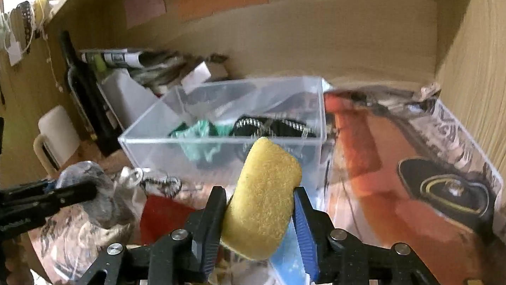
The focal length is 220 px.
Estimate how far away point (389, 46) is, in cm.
31.4
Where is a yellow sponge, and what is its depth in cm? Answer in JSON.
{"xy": [261, 205], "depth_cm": 10.2}
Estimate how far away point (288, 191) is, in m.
0.113
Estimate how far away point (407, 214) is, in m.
0.167
